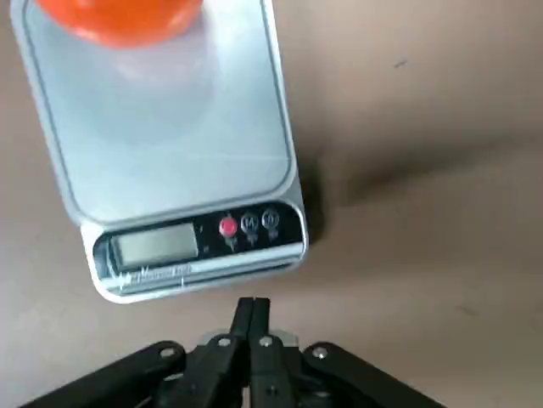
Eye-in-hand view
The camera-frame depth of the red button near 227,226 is 22.5 centimeters.
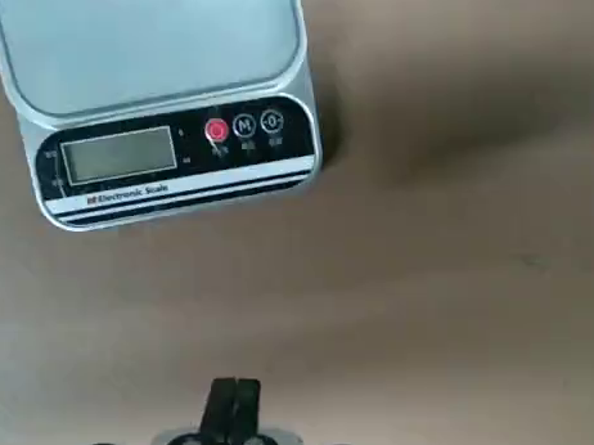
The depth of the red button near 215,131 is 25.8 centimeters.
